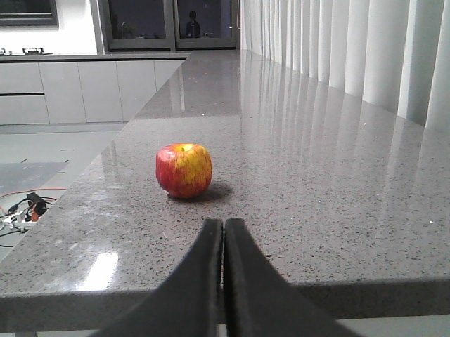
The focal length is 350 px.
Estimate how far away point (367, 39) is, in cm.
96.9
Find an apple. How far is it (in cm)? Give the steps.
Position in the image: (183, 164)
Endpoints: (156, 170), (211, 170)
Size in pixels = 211 - 156 = 55 px
True size ≈ 6.9 cm
Depth = focal length × true size / size in pixels = 350 × 6.9 / 55 = 43.9 cm
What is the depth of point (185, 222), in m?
0.387
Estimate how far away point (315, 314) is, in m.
0.069
